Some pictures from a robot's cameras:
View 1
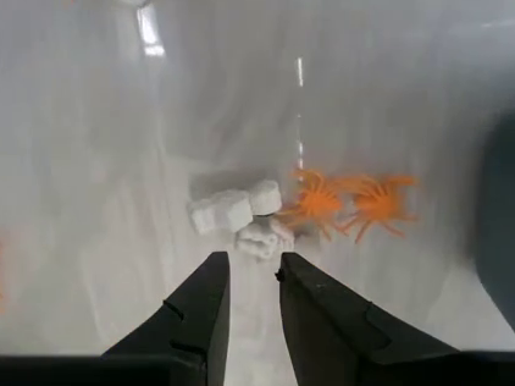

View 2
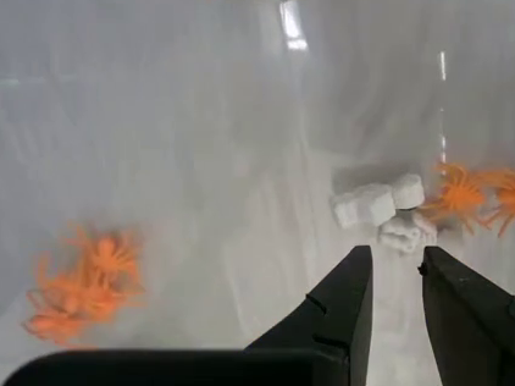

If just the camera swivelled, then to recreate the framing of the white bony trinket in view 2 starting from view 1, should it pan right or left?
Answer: left
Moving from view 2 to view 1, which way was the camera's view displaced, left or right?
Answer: right
